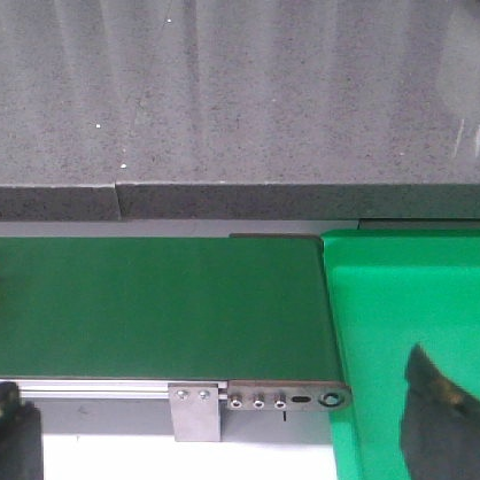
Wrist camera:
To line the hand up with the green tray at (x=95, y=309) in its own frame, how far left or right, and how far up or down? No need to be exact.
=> Left by 3in, then down by 4in.
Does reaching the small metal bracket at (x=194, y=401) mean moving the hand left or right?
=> Left.
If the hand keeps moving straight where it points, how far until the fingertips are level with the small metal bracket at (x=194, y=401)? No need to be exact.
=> 9in.
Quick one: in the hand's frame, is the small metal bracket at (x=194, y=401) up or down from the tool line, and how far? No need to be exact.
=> Down by 6in.
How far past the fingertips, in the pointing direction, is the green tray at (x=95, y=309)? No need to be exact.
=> 11in.
